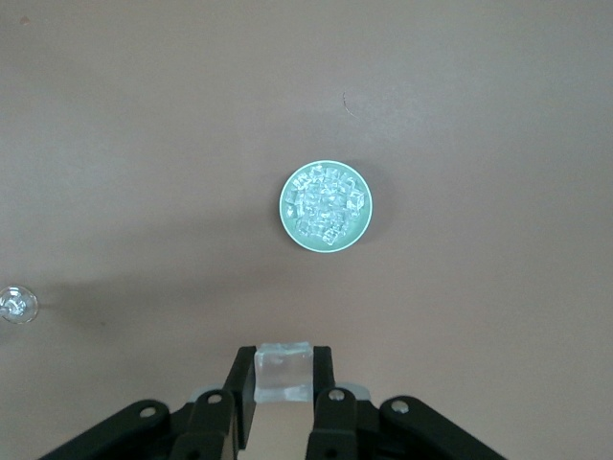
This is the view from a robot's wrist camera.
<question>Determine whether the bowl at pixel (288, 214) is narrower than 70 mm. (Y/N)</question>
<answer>N</answer>
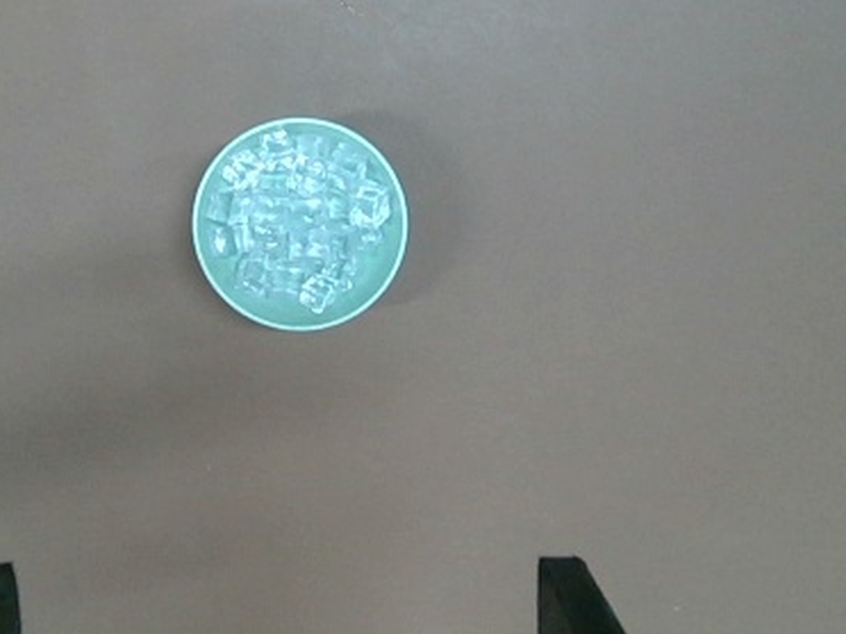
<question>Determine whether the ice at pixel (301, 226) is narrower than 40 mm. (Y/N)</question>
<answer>N</answer>
